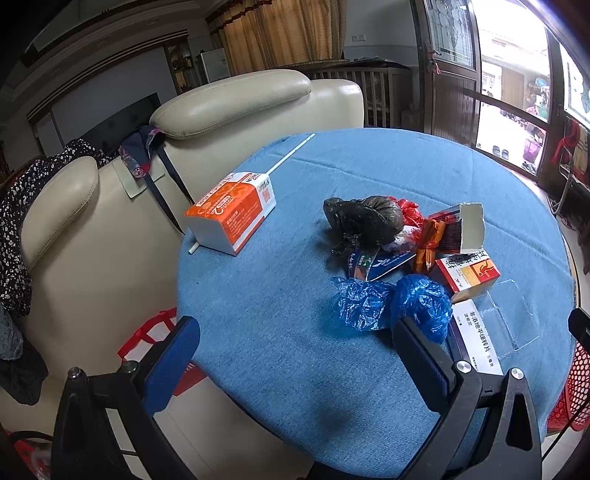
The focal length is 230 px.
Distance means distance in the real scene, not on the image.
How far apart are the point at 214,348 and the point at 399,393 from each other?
0.666 ft

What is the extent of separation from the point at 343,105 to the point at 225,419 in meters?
1.276

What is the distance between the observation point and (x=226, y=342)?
23.8 cm

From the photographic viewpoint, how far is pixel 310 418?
0.552 ft

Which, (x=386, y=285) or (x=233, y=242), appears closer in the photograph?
(x=386, y=285)

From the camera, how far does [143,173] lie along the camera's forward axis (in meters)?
0.420

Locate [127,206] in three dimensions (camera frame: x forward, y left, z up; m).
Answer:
(0.428, 0.402, 0.112)

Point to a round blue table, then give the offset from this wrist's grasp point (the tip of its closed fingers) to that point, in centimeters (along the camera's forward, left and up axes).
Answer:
[265, 332], offset (11.0, 3.2, -5.3)

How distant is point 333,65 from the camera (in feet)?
5.232

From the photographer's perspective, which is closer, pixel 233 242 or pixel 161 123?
pixel 233 242

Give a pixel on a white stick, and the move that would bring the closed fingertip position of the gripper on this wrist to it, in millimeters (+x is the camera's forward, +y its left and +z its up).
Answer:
(291, 153), offset (445, 8, 307)

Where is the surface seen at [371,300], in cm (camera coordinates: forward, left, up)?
(20.1, -7.3, -4.4)

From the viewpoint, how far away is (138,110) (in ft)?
8.301

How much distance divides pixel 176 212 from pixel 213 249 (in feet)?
0.890

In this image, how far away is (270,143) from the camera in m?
0.643

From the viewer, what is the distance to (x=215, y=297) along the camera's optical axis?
286 mm

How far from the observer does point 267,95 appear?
0.526 metres

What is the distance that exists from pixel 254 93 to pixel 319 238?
467 mm

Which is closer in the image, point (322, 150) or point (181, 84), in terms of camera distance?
point (322, 150)

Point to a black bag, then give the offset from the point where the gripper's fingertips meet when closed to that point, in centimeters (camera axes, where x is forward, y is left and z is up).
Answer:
[365,219], offset (11.3, -7.9, 7.3)
